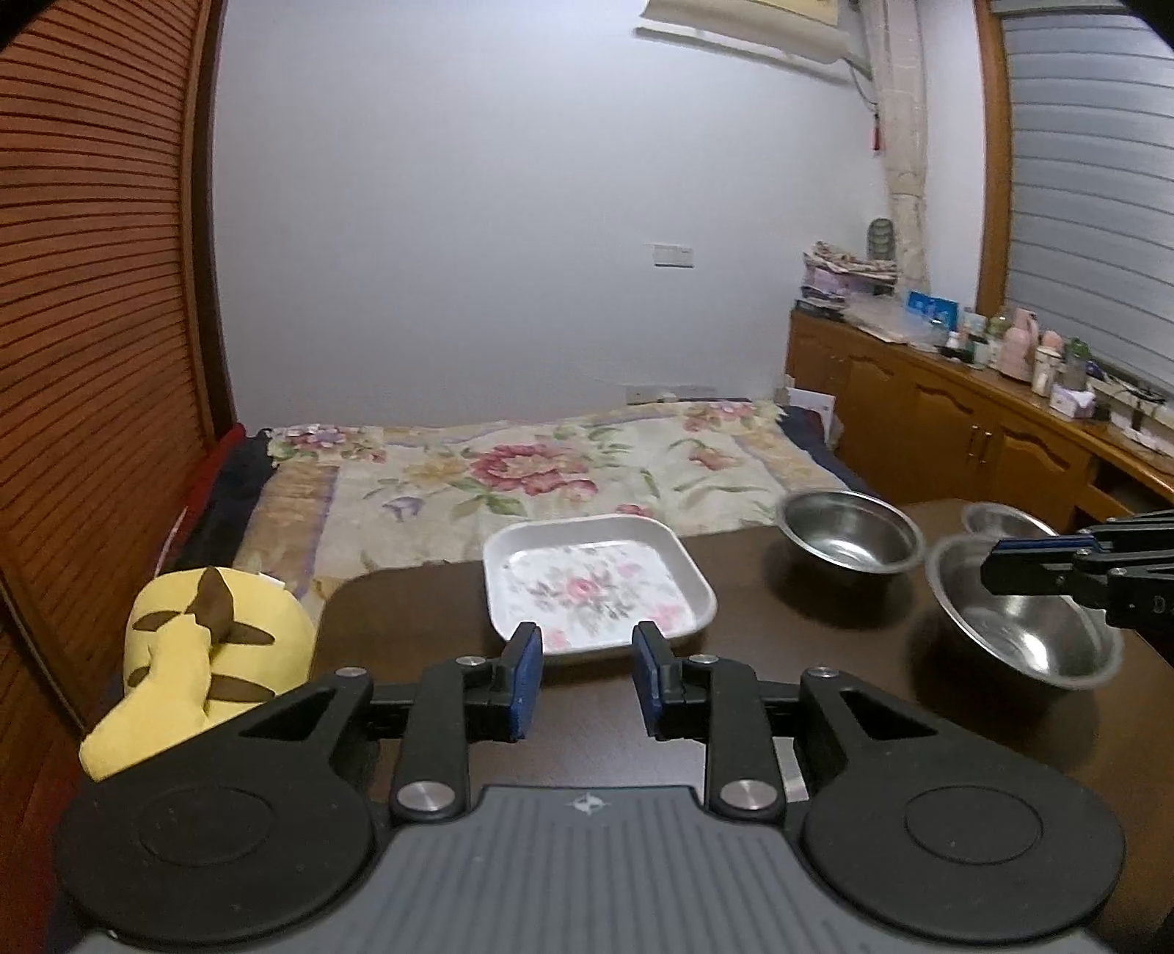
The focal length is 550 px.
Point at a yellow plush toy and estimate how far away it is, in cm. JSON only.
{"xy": [205, 654], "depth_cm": 36.2}
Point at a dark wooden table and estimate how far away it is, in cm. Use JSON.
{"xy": [411, 608], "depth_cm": 36.4}
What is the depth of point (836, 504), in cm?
43.9
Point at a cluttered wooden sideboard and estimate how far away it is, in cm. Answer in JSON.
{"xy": [954, 411], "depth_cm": 137.0}
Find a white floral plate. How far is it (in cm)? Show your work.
Position in the image: (599, 580)
Opposite edges: (485, 597), (703, 575)
Size in pixels = √((703 − 485)² + (597 − 575)²) = 219 px
Actual size ≈ 14.9 cm
Distance from the camera = focal length × actual size ÷ size in pixels = 550 × 14.9 ÷ 219 = 37.4 cm
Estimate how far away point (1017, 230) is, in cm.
132.2
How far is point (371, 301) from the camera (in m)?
1.76
